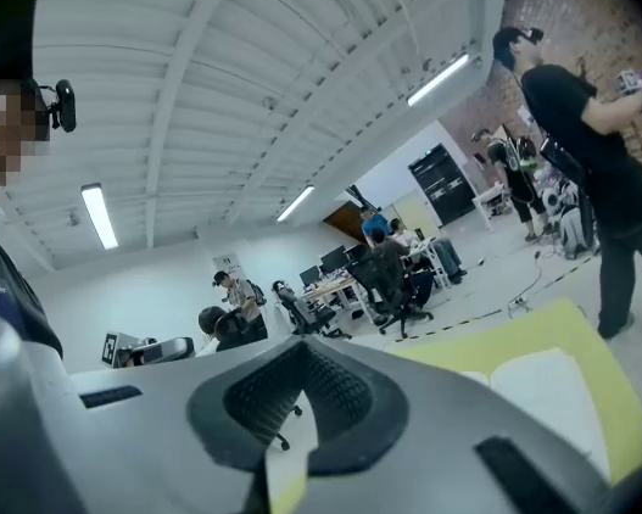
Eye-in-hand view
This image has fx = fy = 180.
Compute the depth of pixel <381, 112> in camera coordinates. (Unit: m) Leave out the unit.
2.68

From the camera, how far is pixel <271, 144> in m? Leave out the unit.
2.26

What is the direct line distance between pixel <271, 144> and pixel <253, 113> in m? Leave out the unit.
0.62

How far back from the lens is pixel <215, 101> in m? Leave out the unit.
1.25

